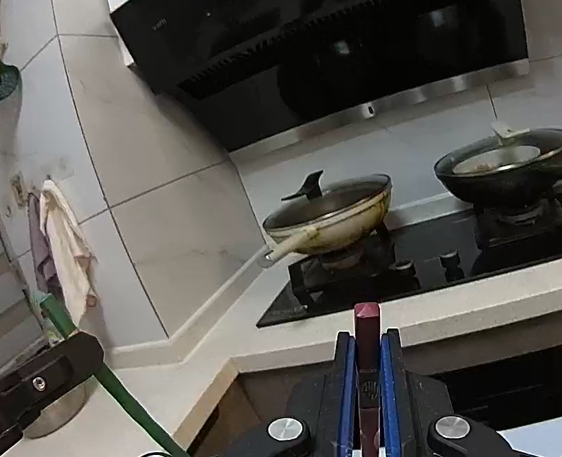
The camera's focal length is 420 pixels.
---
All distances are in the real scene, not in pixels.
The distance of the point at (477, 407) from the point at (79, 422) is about 32.0 inches.
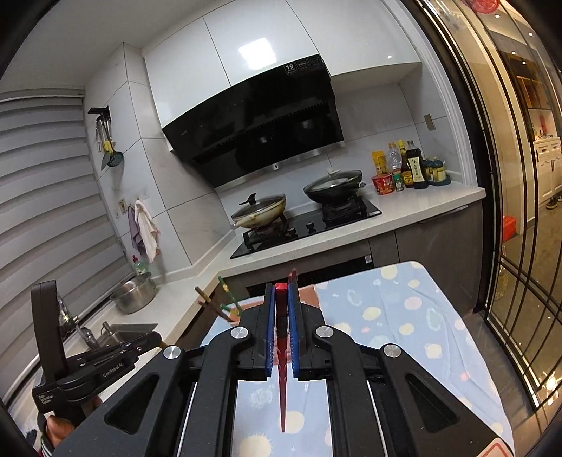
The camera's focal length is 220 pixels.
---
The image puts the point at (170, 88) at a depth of 34.7 inches.
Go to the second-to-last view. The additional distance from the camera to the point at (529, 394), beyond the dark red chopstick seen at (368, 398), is 20.8 inches.
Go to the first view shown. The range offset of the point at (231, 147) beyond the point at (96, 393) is 14.4 inches.
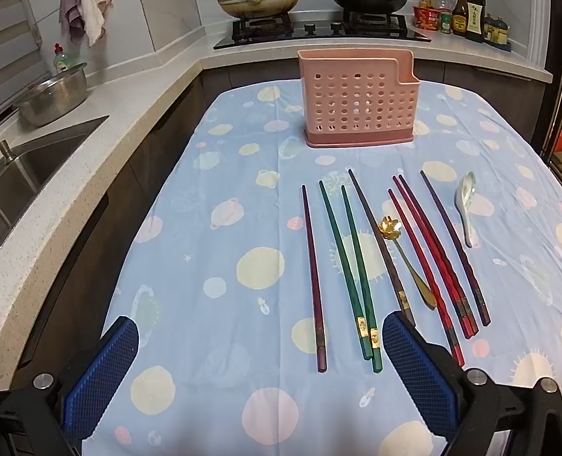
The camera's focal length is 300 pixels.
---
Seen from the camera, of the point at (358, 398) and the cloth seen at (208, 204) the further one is the cloth seen at (208, 204).
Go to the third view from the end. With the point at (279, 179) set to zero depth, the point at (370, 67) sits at -11.8 inches.
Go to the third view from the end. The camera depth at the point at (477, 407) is 27.0 inches.
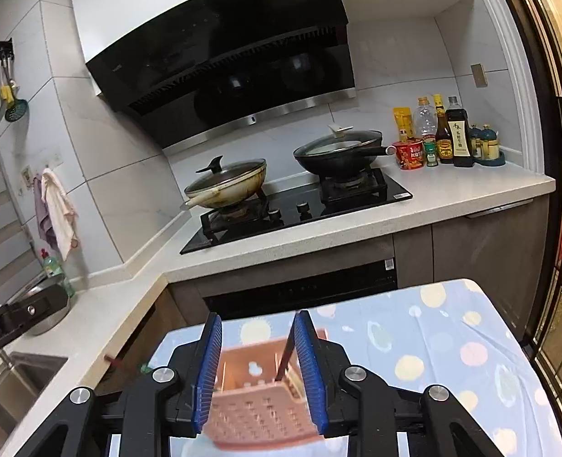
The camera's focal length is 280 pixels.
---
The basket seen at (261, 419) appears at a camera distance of 10.1 inches.
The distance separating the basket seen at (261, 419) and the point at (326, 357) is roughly 9.5 inches.
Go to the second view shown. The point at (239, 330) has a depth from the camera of 3.1 inches.
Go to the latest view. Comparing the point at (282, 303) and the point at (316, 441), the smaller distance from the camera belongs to the point at (316, 441).
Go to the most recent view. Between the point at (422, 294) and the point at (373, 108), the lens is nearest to the point at (422, 294).
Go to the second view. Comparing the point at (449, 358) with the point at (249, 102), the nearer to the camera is the point at (449, 358).
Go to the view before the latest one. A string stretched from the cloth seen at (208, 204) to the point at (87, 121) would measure 17.3 inches.
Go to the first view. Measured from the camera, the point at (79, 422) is 30.3 inches away.
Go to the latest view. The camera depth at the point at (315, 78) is 39.0 inches.
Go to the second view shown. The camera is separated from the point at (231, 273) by 38.1 inches.
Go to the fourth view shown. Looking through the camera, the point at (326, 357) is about 3.4 inches away.
